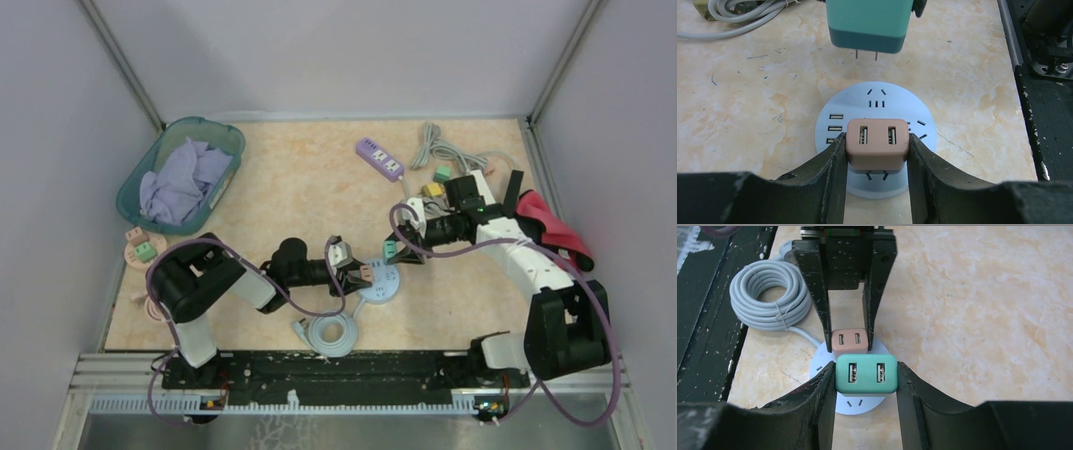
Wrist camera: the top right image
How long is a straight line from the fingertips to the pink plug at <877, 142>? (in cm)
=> ~2.5 centimetres
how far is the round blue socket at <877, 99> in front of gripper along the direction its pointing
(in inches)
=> ~2.1 inches
